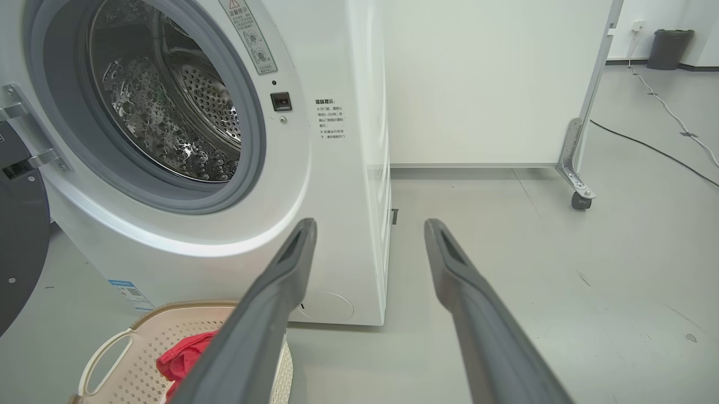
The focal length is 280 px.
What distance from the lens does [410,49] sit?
75.9cm

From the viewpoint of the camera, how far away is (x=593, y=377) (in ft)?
1.516

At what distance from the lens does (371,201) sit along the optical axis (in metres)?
0.383

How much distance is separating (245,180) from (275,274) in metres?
0.339

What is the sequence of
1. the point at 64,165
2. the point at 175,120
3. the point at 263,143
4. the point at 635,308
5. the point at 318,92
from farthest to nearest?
the point at 175,120 > the point at 635,308 > the point at 64,165 > the point at 263,143 > the point at 318,92

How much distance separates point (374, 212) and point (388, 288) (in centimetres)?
30.8

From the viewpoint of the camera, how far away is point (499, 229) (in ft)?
2.609

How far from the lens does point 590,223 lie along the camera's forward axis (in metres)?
0.771

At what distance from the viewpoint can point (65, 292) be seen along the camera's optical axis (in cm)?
74.4

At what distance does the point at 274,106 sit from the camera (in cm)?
32.3

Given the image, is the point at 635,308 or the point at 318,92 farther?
the point at 635,308

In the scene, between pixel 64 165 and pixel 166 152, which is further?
pixel 166 152

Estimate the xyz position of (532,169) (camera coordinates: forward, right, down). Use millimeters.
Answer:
(1037, 652, -198)

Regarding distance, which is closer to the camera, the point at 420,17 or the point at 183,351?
the point at 183,351

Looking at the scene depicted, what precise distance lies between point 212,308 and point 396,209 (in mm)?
607

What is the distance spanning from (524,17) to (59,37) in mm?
903

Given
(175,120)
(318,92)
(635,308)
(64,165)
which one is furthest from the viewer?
(175,120)

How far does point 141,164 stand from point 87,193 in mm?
96

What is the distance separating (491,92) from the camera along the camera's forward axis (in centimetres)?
79.3

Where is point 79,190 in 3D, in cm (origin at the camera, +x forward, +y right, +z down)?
(44.1, -46.6, -5.1)

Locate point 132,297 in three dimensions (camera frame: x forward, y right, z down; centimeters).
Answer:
(59.3, -50.0, 16.7)

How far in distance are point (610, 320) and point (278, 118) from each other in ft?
2.358

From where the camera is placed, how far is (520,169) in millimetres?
1047
